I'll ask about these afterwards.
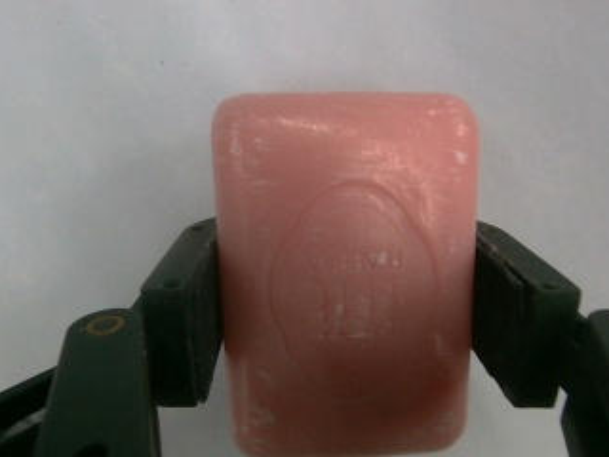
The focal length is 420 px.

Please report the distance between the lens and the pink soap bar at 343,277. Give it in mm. 79
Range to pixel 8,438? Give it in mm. 61
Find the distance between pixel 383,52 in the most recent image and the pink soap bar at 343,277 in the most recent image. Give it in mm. 63
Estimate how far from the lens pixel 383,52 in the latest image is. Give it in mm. 107
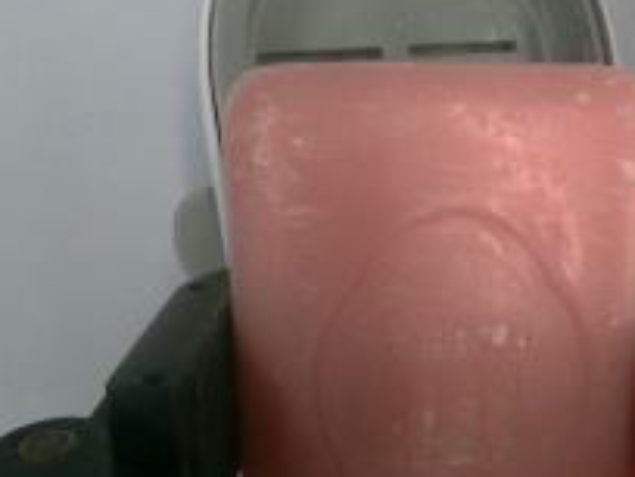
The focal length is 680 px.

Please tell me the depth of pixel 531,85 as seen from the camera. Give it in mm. 79
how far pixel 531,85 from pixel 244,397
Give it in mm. 52
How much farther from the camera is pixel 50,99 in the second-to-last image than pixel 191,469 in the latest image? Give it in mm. 36
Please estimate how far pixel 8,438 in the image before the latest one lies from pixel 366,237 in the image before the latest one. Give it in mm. 65
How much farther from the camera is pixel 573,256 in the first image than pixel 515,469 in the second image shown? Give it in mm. 36
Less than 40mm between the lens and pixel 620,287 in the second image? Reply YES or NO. NO
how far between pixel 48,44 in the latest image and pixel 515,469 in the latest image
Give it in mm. 155
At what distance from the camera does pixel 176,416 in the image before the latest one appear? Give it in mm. 116
